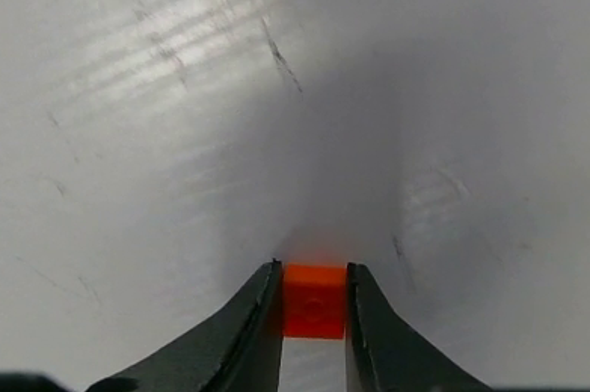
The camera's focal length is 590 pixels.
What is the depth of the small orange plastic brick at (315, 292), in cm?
14.5
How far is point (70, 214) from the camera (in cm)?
14.6
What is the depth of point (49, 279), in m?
0.151
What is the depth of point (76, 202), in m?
0.145
